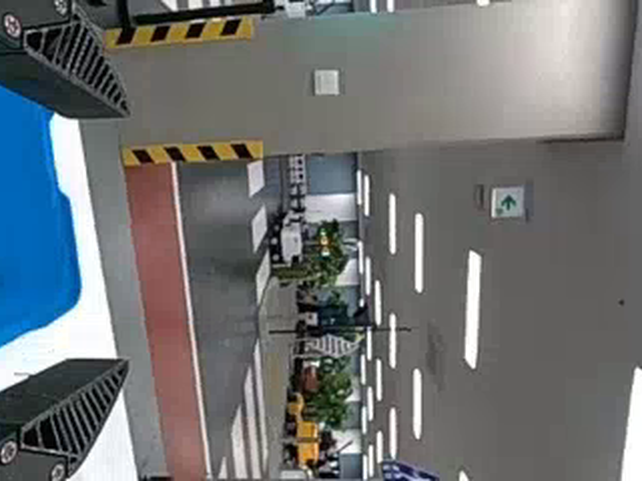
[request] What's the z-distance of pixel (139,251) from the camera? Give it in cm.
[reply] Pixel (139,251) sits about 266.9cm away.
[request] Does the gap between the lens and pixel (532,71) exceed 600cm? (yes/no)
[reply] no
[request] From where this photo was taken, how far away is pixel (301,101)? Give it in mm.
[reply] I'd say 2307mm.
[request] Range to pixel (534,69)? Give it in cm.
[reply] I'd say 228.7cm.
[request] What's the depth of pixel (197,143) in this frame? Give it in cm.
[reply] 234.4cm from the camera.
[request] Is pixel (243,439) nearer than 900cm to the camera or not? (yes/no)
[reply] yes
